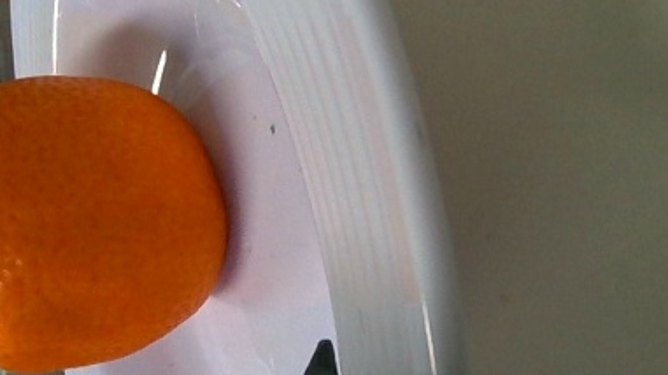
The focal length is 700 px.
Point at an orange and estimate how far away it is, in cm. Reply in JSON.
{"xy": [72, 212], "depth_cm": 13.9}
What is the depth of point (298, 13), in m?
0.07
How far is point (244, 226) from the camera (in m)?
0.16
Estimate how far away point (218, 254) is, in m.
0.16
